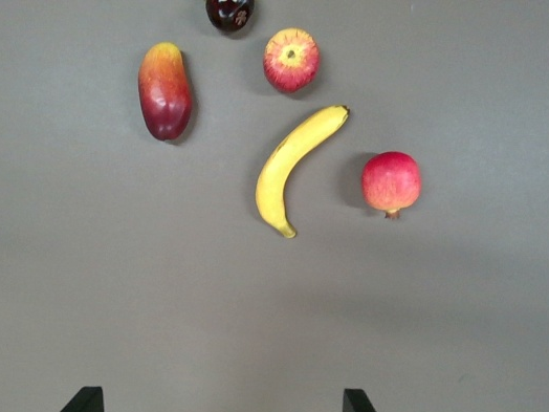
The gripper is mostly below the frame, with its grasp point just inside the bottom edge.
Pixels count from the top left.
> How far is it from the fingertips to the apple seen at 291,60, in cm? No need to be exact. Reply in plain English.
Straight-line range from the fingertips to the apple seen at 291,60: 45 centimetres.
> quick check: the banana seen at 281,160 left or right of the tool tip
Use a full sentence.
From the hand's current position, the banana seen at 281,160 is to the right.
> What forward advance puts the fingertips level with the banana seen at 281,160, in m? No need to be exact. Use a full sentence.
In the pointing direction, the distance still to close between the jaws and the banana seen at 281,160 is 0.39 metres.
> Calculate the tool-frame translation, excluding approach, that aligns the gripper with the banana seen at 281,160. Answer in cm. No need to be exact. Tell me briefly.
The gripper should go 5 centimetres right and 16 centimetres up.
